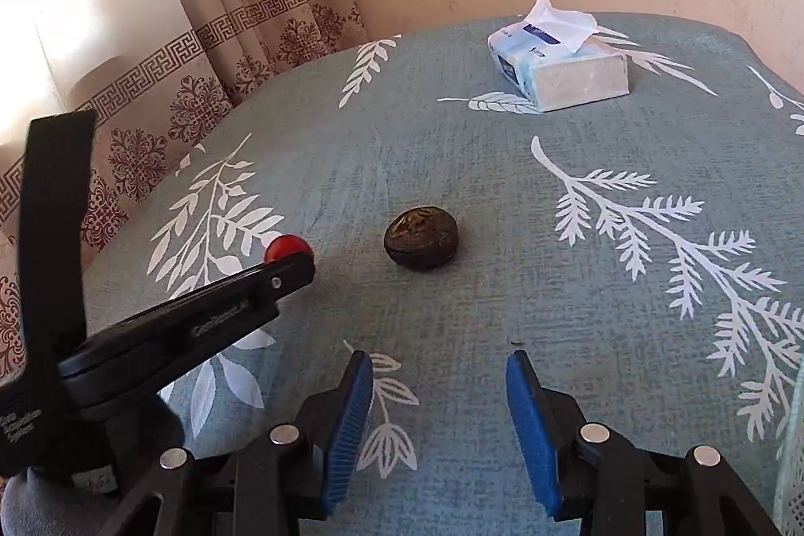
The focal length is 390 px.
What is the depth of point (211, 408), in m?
0.185
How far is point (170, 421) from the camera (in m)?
0.110
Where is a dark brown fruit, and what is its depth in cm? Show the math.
Position in the image: (421, 237)
Endpoints: (384, 238), (458, 238)
Size in pixels = 458 - 384 = 74 px
Actual size ≈ 4.1 cm
Distance = focal length · actual size / size in pixels = 390 · 4.1 / 74 = 21.6 cm
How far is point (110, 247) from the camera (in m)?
0.337
